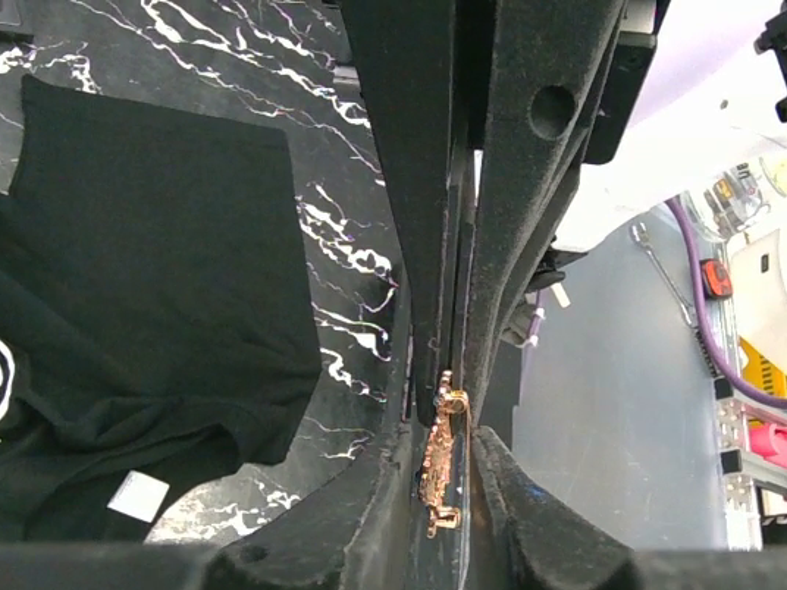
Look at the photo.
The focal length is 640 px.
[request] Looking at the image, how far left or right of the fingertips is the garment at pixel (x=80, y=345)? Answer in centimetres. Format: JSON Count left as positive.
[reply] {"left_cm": 22.5}
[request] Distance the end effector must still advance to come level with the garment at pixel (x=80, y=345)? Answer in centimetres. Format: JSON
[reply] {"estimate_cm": 17.4}
